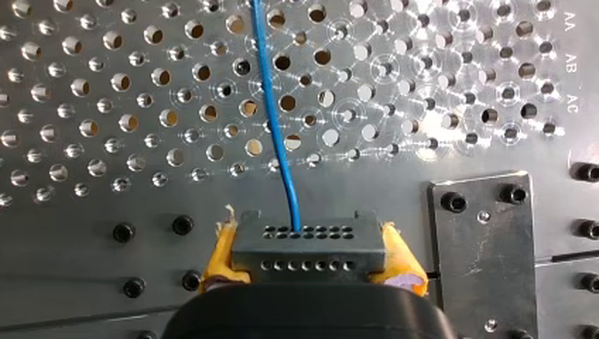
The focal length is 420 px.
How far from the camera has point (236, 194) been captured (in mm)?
220

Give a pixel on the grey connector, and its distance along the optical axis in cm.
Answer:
[307, 245], 11.1 cm

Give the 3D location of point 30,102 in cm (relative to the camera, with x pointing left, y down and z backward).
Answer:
(13.4, -3.9, -21.1)

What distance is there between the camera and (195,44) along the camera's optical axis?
0.209 metres

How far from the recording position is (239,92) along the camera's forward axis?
213mm

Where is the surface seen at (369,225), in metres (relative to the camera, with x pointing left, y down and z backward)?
(-0.019, 0.012, -0.121)

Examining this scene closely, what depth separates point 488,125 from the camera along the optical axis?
0.217 metres

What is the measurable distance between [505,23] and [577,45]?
3.9 cm

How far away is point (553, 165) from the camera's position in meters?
0.221

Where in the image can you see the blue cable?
(276, 120)

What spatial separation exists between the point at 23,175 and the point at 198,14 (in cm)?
12.0

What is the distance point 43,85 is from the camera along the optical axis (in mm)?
211

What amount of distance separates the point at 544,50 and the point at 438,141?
0.068m

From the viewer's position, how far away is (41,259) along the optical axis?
22.4 cm

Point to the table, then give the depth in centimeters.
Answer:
[78,205], 22.0 centimeters

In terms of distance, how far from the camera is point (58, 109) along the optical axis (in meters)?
0.212

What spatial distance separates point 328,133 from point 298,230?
0.107 metres
